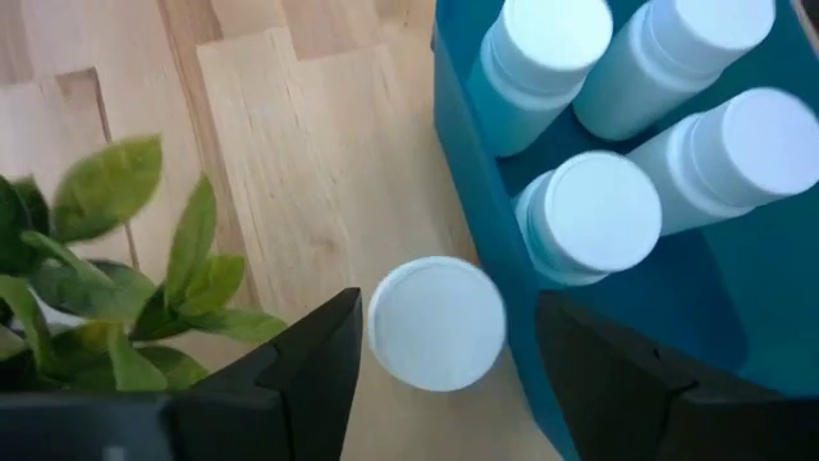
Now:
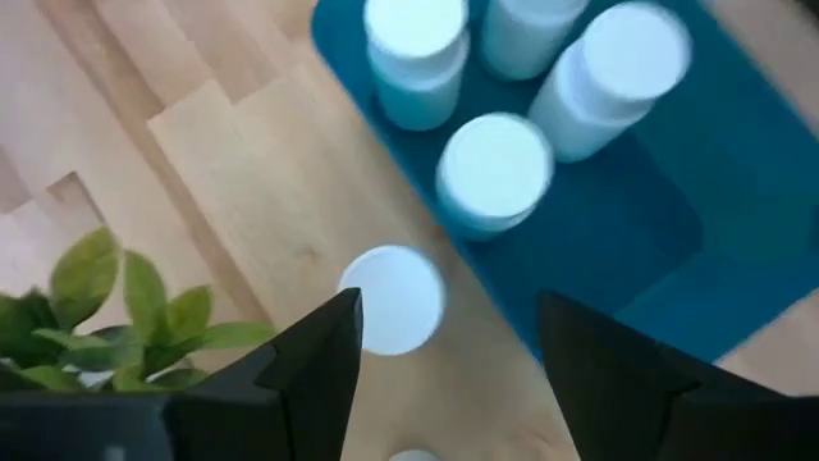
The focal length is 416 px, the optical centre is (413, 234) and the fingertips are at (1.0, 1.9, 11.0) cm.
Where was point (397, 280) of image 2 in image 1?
[456, 302]
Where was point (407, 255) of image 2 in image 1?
[474, 274]
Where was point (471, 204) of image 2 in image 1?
[562, 246]
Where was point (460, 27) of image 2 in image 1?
[602, 53]
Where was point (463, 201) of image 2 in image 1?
[553, 241]
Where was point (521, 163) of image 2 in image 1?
[632, 218]
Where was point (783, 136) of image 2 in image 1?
out of view
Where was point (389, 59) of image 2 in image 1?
[509, 60]
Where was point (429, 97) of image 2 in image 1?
[523, 118]
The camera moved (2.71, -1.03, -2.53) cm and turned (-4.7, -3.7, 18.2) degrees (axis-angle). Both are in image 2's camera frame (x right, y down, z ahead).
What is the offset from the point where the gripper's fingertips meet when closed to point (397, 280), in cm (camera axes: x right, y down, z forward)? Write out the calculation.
Match in image 1: (456, 302)
Lens distortion: small
Without the rotation = (456, 302) rotated by (4.7, 3.7, -18.2) degrees = (496, 247)
Shift in x = 496 - 397 = 99 px
Pixels from centre = 496 - 413 = 83 px
Depth = (focal length * move right - pixels from centre * move ahead) / shift = (416 * 2.71 - 83 * (-2.53)) / 99 = (1127.36 - (-209.99)) / 99 = 1337.35 / 99 = 13.5 cm
Right of the camera = (x - centre x) * depth / focal length = (397 - 413) * 13.5 / 416 = -0.5 cm
Down from the camera = (y - centre y) * depth / focal length = (280 - 234) * 13.5 / 416 = 1.5 cm
From the fingertips = (right, down, depth) - fingertips = (-0.5, 1.5, 13.5) - (1.0, 1.9, 11.0) = (-1.5, -0.4, 2.5) cm
Would the fingertips close on that exact spot? no
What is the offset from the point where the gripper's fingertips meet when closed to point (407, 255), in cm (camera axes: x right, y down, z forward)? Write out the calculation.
Match in image 1: (474, 274)
Lens distortion: small
Without the rotation = (474, 274) rotated by (4.7, 3.7, -18.2) degrees = (505, 215)
Shift in x = 505 - 407 = 98 px
Pixels from centre = 505 - 413 = 92 px
Depth = (focal length * move right - pixels from centre * move ahead) / shift = (416 * 2.71 - 92 * (-2.53)) / 98 = (1127.36 - (-232.76)) / 98 = 1360.12 / 98 = 13.9 cm
Right of the camera = (x - centre x) * depth / focal length = (407 - 413) * 13.9 / 416 = -0.2 cm
Down from the camera = (y - centre y) * depth / focal length = (255 - 234) * 13.9 / 416 = 0.7 cm
From the fingertips = (right, down, depth) - fingertips = (-0.2, 0.7, 13.9) - (1.0, 1.9, 11.0) = (-1.2, -1.2, 2.9) cm
Would the fingertips close on that exact spot? no
